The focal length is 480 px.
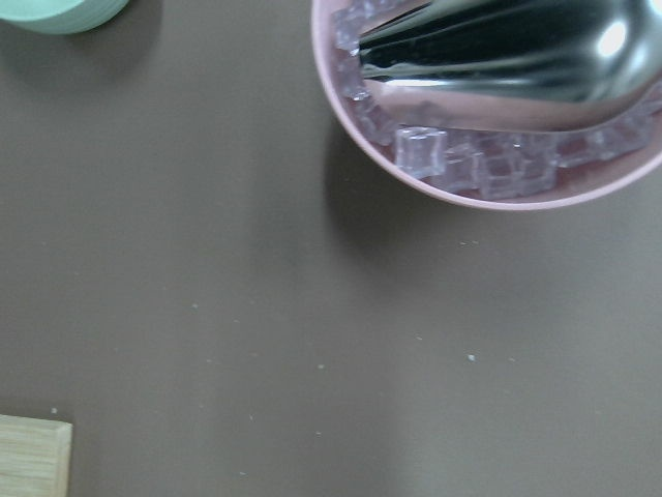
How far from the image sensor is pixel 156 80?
0.349 m

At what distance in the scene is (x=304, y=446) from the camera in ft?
1.039

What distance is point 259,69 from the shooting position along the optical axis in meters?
0.341

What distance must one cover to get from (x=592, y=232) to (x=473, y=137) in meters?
0.112

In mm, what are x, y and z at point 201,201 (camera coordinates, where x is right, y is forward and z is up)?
(-93, 338, 32)

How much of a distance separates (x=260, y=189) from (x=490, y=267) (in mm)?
164

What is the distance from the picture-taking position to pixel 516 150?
26.4 centimetres

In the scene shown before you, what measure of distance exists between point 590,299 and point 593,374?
47mm

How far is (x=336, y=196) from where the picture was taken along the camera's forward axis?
328 mm

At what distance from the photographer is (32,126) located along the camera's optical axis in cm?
35.7

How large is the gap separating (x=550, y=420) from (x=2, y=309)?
15.20 inches

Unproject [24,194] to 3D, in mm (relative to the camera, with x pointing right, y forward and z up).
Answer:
(-228, 353, 39)

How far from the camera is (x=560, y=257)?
12.17 inches

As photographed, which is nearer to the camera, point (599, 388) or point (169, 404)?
point (599, 388)

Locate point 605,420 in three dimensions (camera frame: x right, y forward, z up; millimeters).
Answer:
(171, 298, -109)

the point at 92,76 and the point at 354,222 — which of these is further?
the point at 92,76

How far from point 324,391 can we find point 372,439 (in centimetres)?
4.4

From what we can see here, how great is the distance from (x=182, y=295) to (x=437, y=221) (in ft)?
0.598

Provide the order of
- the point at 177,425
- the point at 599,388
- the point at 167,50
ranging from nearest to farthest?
1. the point at 599,388
2. the point at 177,425
3. the point at 167,50

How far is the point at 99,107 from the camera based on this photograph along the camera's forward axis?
352 millimetres

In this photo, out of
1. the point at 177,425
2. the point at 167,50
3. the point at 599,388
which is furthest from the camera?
the point at 167,50

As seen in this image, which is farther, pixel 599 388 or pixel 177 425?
pixel 177 425

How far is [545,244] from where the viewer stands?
311 millimetres
